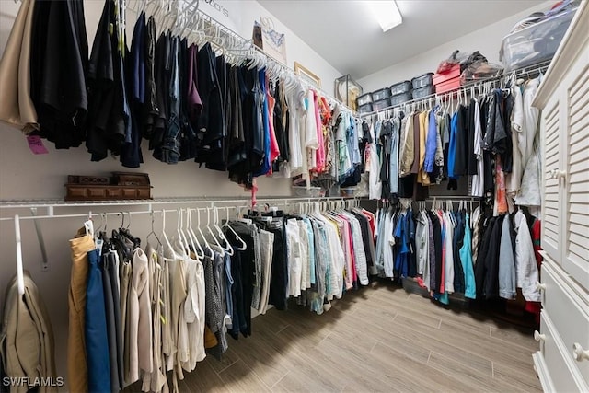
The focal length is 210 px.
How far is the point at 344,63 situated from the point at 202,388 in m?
3.71

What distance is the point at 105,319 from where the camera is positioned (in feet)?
2.63

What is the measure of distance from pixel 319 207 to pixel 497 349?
1.67 meters

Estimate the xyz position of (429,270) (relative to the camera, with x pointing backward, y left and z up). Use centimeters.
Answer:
(-206, -133, -73)

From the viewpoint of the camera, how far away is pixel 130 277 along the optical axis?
0.90 meters

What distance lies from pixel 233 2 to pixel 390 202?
2.44m

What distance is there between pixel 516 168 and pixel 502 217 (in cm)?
43

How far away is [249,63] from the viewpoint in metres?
1.36

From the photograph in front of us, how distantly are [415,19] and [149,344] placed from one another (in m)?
3.40

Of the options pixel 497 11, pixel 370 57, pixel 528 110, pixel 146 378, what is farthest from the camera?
pixel 370 57

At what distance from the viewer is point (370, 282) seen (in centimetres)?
265

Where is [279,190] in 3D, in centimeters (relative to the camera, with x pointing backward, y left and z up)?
(-217, 16, 6)

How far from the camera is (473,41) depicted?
2.43 meters

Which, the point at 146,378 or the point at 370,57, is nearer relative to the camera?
the point at 146,378

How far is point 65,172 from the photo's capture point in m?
1.08

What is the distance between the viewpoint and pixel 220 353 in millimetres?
1127

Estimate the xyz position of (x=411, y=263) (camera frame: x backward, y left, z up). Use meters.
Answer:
(-2.25, -1.27, -0.72)

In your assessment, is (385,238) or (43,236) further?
(385,238)

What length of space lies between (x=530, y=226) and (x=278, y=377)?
2200 millimetres

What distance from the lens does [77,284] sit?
0.79 metres

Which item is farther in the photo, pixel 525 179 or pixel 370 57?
pixel 370 57

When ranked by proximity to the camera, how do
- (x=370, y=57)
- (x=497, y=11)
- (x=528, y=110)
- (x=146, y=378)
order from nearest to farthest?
(x=146, y=378)
(x=528, y=110)
(x=497, y=11)
(x=370, y=57)

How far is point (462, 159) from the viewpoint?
72.9 inches
